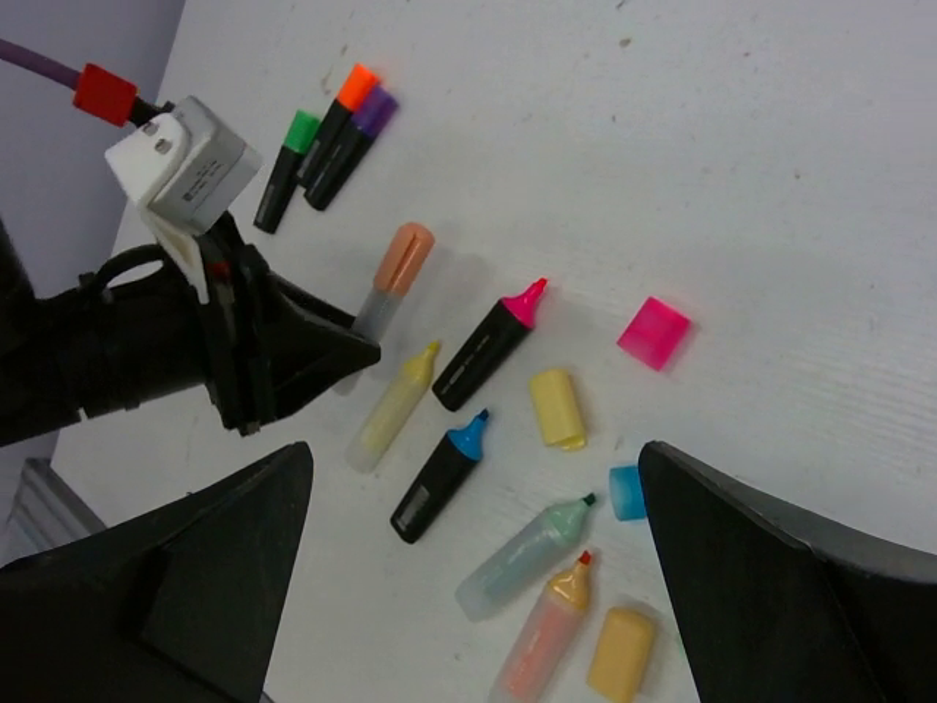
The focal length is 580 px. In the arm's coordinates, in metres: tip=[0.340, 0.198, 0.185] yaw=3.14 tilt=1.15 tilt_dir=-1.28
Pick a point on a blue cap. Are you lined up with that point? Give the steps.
Blue cap: at (625, 494)
Going straight down, the gripper lands at: (664, 449)
Error right in the image ≈ -0.017 m
Error up in the image ≈ -0.022 m
Image right, in the arm's axes = (cos(yaw), sin(yaw)) = (cos(3.14), sin(3.14)) = (-1.000, 0.002)
Image up, in the arm's axes = (-sin(yaw), cos(yaw)) = (-0.002, -1.000)
Move = error right * image right + error up * image up = -0.017 * (-1.000, 0.002) + (-0.022) * (-0.002, -1.000) = (0.017, 0.022) m
New position = tip + move = (0.340, 0.198) + (0.017, 0.022) = (0.357, 0.220) m
Length of the move = sqrt(0.017^2 + 0.022^2) = 0.028 m
Lined up (within 0.02 m)? 0.028 >= 0.02, so no
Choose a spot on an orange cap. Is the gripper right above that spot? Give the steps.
Orange cap: at (412, 245)
Going straight down, the gripper lands at: (664, 449)
Error right in the image ≈ -0.123 m
Error up in the image ≈ 0.118 m
Image right, in the arm's axes = (cos(yaw), sin(yaw)) = (cos(3.14), sin(3.14)) = (-1.000, 0.002)
Image up, in the arm's axes = (-sin(yaw), cos(yaw)) = (-0.002, -1.000)
Move = error right * image right + error up * image up = -0.123 * (-1.000, 0.002) + 0.118 * (-0.002, -1.000) = (0.123, -0.118) m
New position = tip + move = (0.340, 0.198) + (0.123, -0.118) = (0.463, 0.080) m
Length of the move = sqrt(0.123^2 + (-0.118)^2) = 0.170 m
Lined up (within 0.02 m)? 0.170 >= 0.02, so no
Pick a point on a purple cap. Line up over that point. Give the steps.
Purple cap: at (378, 106)
Going straight down, the gripper lands at: (664, 449)
Error right in the image ≈ -0.189 m
Error up in the image ≈ 0.253 m
Image right, in the arm's axes = (cos(yaw), sin(yaw)) = (cos(3.14), sin(3.14)) = (-1.000, 0.002)
Image up, in the arm's axes = (-sin(yaw), cos(yaw)) = (-0.002, -1.000)
Move = error right * image right + error up * image up = -0.189 * (-1.000, 0.002) + 0.253 * (-0.002, -1.000) = (0.188, -0.253) m
New position = tip + move = (0.340, 0.198) + (0.188, -0.253) = (0.528, -0.055) m
Length of the move = sqrt(0.188^2 + (-0.253)^2) = 0.315 m
Lined up to begin with (within 0.02 m)? 0.315 >= 0.02, so no
